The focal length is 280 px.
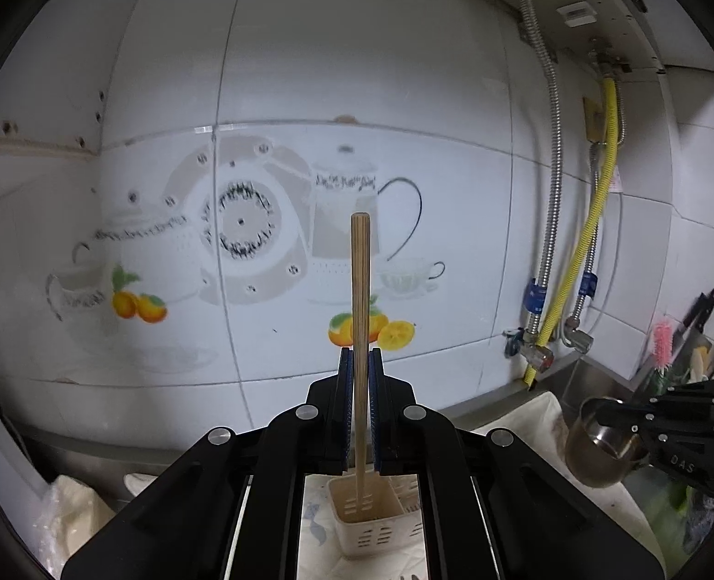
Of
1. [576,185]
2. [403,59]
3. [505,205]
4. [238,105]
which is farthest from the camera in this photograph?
[576,185]

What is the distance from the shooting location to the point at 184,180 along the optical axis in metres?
0.197

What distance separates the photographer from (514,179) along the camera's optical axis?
0.299 metres

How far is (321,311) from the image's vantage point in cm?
27.6

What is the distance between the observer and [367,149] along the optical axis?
23.8 cm

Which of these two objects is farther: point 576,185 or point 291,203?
point 576,185

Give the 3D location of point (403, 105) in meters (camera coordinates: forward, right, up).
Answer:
(0.233, 0.045, 0.180)

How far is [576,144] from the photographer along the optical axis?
1.047 feet

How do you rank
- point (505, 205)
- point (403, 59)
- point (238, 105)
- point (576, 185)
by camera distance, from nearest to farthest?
1. point (238, 105)
2. point (403, 59)
3. point (505, 205)
4. point (576, 185)

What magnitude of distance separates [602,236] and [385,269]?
0.502 meters

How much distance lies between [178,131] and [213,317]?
0.575ft

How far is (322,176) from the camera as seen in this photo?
0.771 feet

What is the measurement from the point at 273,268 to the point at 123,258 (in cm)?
15.1

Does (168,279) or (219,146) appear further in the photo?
(168,279)

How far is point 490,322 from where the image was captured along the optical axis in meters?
0.360

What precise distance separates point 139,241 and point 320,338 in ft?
0.670

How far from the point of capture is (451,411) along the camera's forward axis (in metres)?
0.381

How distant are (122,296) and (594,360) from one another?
80.2 centimetres

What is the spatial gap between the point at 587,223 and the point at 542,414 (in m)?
0.374

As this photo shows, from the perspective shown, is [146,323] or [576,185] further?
[576,185]

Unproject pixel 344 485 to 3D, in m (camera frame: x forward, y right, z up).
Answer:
(0.247, -0.014, -0.206)

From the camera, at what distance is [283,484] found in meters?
0.046

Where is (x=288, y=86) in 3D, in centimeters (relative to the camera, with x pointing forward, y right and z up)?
(19.7, -6.1, 17.8)
